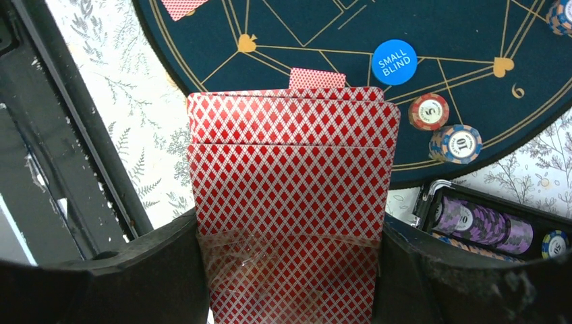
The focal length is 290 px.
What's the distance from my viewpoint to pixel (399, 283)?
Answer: 8.0 cm.
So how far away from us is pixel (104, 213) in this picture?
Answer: 36.0 cm.
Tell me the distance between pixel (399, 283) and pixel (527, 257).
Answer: 33.2 cm.
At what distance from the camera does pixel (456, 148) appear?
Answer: 30.1 cm.
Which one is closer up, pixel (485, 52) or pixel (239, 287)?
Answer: Pixel (239, 287).
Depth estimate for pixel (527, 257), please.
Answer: 31.2 cm.
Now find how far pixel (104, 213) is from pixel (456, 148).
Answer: 41.5 cm.
